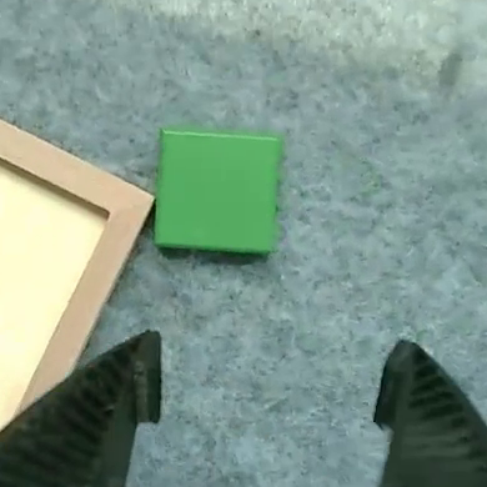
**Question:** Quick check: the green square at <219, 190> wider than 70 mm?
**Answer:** No.

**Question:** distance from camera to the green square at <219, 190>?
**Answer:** Estimated at 6.3 in.

